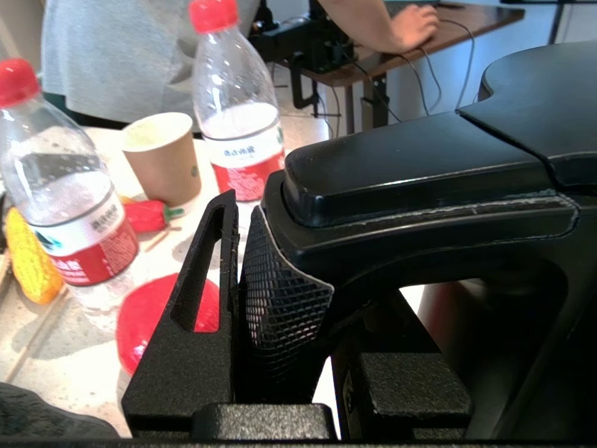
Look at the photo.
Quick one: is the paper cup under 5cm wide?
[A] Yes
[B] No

[B]

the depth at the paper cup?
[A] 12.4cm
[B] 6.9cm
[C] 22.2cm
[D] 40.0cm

[D]

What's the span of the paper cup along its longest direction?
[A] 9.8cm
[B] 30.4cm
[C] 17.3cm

[A]

